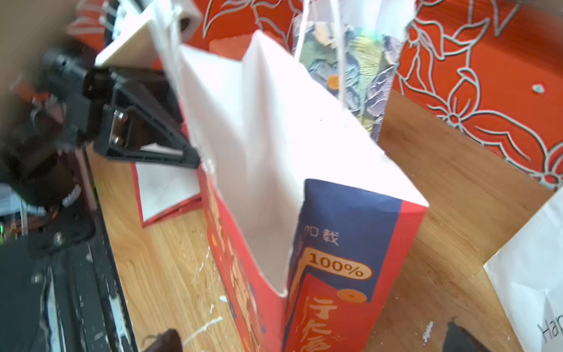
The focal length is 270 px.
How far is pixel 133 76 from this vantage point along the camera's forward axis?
253 mm

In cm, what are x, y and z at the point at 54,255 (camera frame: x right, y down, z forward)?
(-30.6, 10.3, 41.0)

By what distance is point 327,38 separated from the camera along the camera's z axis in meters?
0.276

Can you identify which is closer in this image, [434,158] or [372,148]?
[372,148]

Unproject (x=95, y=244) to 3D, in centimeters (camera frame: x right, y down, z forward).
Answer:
(-26.1, 9.2, 42.1)

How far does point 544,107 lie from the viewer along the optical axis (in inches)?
19.12

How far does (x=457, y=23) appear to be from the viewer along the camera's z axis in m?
0.581

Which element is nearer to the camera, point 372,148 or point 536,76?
point 372,148

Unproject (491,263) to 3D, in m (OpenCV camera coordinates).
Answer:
(0.303, 0.117, 0.356)

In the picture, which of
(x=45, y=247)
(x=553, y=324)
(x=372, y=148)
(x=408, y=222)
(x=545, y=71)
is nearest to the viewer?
(x=408, y=222)

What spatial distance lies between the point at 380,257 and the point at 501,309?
1.100 ft

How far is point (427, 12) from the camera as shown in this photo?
2.069 feet

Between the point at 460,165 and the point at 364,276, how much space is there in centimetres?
49.9

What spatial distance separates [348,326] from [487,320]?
26.7 centimetres

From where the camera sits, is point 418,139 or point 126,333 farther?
point 418,139

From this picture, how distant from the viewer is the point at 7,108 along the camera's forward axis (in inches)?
14.74

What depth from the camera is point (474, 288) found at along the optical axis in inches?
13.96

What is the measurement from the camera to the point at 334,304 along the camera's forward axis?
0.171 meters

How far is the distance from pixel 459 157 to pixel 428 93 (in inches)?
8.67

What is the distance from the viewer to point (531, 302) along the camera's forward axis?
0.941 feet

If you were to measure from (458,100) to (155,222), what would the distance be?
0.692m

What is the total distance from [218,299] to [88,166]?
13.71 inches

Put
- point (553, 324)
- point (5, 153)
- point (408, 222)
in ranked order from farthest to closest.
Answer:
point (5, 153) > point (553, 324) > point (408, 222)
